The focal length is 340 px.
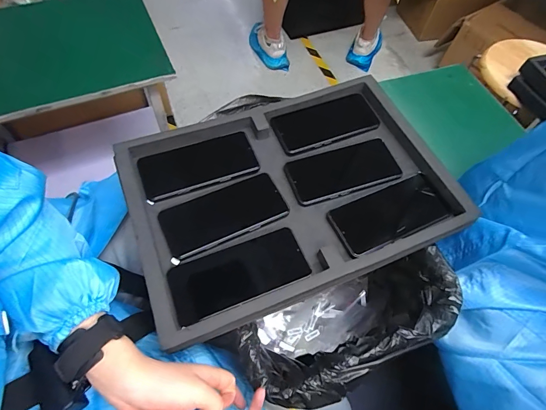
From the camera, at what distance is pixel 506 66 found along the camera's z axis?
0.94 metres

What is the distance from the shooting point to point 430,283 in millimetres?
497

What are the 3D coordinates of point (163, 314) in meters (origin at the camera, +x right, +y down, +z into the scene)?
(-0.118, 0.118, 0.362)

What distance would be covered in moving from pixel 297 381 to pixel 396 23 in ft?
6.29

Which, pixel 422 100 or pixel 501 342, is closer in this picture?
pixel 501 342

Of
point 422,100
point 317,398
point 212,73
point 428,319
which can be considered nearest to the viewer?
point 317,398

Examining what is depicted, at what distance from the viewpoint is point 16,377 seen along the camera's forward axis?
329 mm

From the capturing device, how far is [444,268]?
48.2cm

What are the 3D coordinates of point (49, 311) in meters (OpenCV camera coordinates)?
(-0.197, 0.093, 0.295)

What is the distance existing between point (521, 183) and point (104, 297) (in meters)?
0.53

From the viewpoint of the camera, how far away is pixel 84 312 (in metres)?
0.31

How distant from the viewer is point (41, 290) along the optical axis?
29.5 cm

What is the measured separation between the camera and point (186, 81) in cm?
146.1

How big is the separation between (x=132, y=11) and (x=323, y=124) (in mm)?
756

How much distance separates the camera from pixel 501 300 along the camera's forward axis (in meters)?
0.46

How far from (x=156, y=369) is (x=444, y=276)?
0.39 m

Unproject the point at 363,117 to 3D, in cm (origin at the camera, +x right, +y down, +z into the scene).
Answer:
(14.7, -14.2, 54.7)

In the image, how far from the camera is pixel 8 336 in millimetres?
287

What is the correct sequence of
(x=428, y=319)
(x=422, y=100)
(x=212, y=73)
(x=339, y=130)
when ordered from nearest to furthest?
(x=428, y=319) < (x=339, y=130) < (x=422, y=100) < (x=212, y=73)

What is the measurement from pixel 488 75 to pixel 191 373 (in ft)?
3.54

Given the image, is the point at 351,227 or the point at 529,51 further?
the point at 529,51

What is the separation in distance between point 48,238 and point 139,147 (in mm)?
198

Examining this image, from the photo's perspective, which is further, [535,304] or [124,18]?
[124,18]
